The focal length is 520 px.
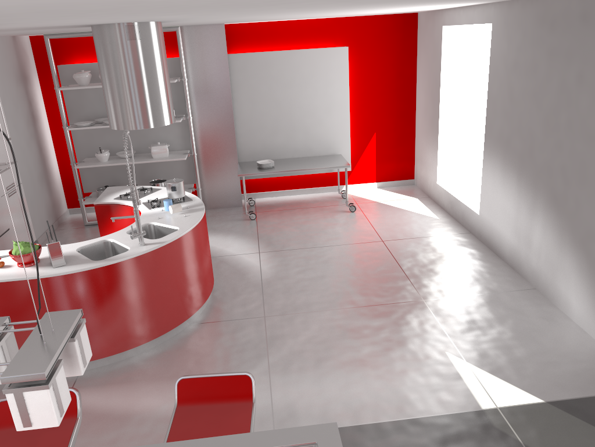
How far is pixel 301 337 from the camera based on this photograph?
14.4 ft

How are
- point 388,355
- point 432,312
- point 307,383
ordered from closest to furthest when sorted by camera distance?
point 307,383 < point 388,355 < point 432,312

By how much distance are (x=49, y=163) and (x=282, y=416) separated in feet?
18.5

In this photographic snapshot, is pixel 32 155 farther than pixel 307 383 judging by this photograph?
Yes

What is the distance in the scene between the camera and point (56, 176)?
25.0 ft

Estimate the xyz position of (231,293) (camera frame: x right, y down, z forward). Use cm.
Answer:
(-67, 71, 521)

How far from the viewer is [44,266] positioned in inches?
154

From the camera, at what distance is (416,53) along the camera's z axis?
7.70 meters

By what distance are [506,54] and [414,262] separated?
2305 millimetres

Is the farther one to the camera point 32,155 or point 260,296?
point 32,155

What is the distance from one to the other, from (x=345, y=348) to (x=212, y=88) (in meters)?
4.48

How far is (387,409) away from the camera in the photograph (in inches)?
138

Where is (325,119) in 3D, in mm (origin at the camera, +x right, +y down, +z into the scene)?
(415, -1537, 7593)

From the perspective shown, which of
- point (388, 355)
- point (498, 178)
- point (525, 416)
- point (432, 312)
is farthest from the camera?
point (498, 178)

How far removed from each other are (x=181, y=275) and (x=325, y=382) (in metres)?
1.55

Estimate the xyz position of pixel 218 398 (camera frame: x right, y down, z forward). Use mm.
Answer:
(-393, 868, 2553)

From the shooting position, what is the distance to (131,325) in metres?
4.15

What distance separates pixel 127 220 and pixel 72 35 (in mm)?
2838

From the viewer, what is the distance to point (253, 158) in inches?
303

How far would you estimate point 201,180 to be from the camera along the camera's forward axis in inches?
301

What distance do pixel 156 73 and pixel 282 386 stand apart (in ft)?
10.1

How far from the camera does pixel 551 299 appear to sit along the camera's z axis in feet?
15.4

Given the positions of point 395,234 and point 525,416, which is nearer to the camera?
point 525,416
